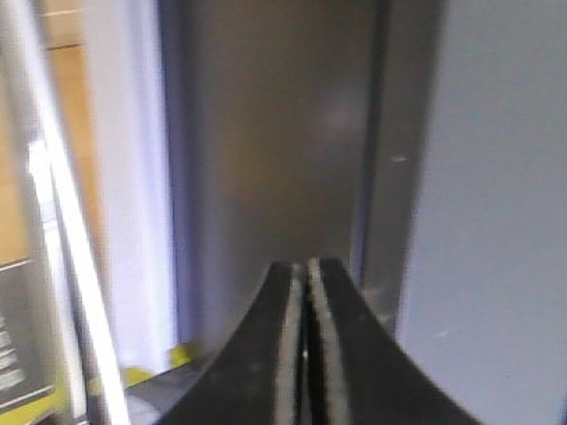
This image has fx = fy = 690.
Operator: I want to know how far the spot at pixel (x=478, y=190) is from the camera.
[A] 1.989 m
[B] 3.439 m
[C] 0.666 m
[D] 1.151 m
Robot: C
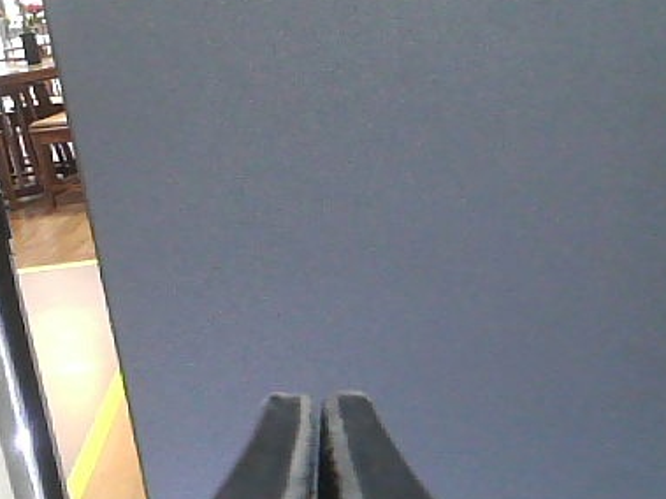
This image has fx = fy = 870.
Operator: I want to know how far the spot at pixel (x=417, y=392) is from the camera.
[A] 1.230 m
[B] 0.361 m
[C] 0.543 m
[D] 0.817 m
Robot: C
